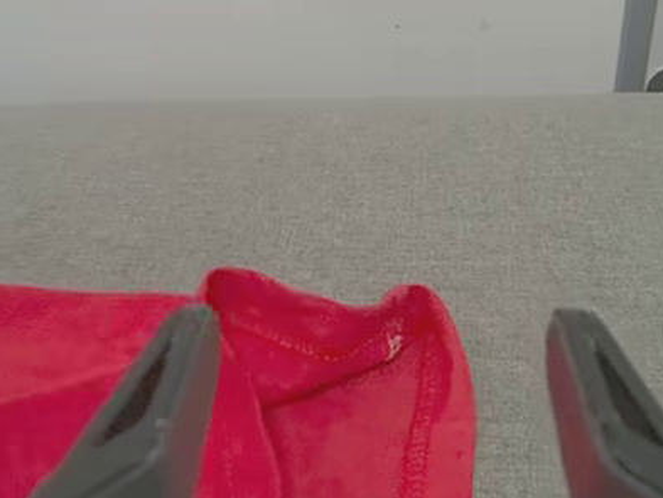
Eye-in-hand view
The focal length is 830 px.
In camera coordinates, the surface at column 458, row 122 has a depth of 39.3 centimetres.
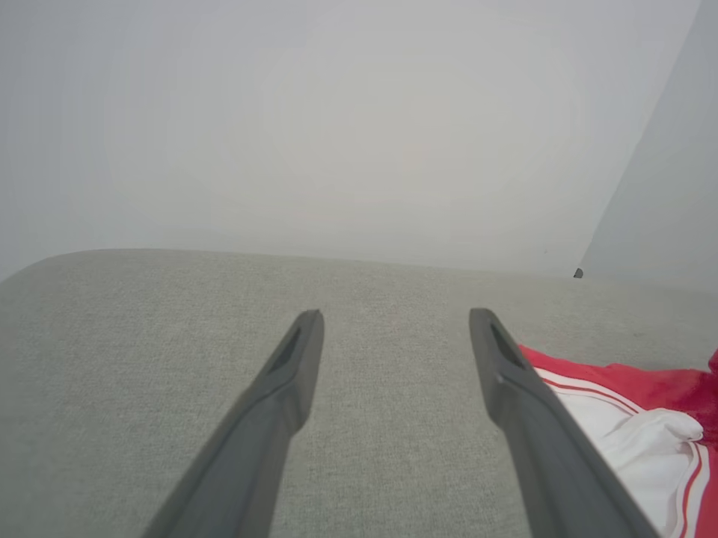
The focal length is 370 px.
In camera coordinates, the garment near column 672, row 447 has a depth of 24.5 centimetres.
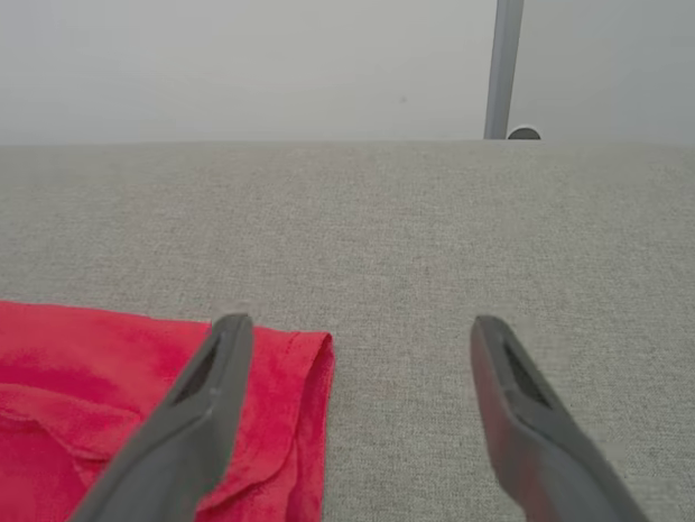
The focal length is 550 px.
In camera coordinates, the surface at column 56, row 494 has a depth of 21.1 centimetres.
